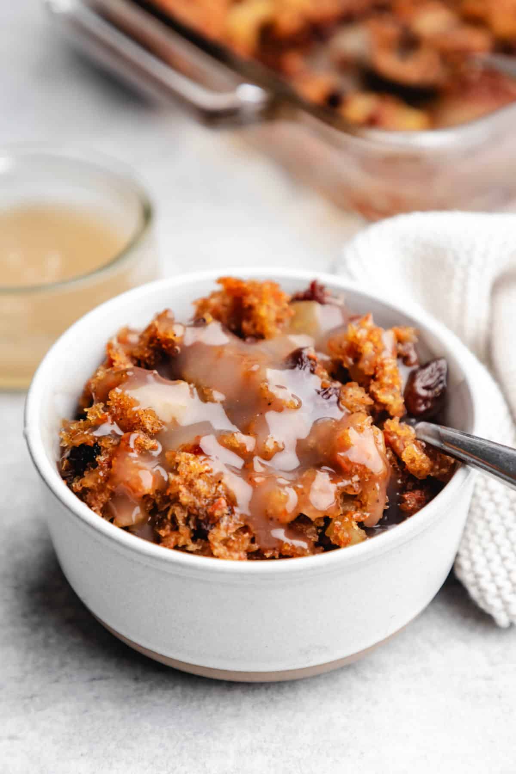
the unglazed bowl base z distance from camera (mm) = 356
the raisin seen at (427,389) depth (from camera) (mm) = 382
pixel (238,314) z-depth (mm) = 394
depth of the white ceramic bowl seen at (229,591) (mm) = 334
the bowl rim observed depth (mm) = 329
pixel (274,597)/pixel (25,566) farther from lens = pixel (25,566)
camera depth of pixel (191,443) (mm) = 351
